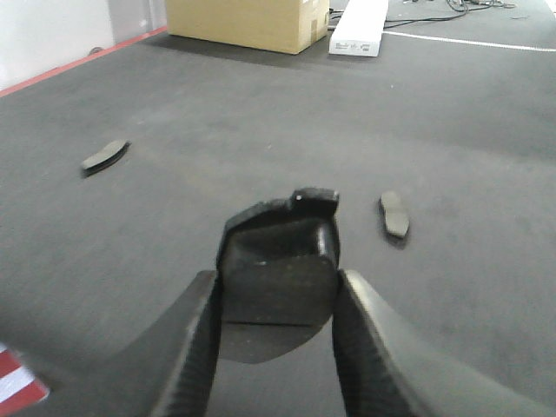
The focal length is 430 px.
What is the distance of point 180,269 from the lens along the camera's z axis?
536 mm

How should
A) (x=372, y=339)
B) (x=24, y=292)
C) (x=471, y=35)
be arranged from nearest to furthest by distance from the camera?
(x=372, y=339)
(x=24, y=292)
(x=471, y=35)

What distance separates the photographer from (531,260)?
552 millimetres

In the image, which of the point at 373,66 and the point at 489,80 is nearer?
the point at 489,80

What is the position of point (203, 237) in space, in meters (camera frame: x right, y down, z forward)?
(-0.101, 0.059, 0.585)

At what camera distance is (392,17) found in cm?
164.4

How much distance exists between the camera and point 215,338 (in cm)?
11.3

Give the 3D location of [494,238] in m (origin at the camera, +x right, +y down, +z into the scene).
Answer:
(0.294, 0.059, 0.587)

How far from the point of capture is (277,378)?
42.0 cm

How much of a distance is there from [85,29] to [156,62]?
24.4 cm

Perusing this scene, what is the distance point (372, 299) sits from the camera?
0.337 ft

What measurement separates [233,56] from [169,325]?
4.053 feet

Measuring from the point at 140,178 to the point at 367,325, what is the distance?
0.662 metres

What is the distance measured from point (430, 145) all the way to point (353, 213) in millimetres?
275

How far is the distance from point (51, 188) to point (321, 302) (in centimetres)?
67.1

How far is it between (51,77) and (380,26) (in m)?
0.945

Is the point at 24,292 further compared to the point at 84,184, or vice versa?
the point at 84,184

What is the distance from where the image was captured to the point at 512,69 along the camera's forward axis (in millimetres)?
1161

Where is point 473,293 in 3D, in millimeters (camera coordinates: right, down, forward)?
(229, 116, 507)

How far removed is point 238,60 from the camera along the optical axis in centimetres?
121.4

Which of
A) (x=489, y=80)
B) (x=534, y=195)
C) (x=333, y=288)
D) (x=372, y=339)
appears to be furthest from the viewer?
(x=489, y=80)

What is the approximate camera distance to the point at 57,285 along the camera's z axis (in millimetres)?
517

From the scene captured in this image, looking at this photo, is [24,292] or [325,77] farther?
[325,77]
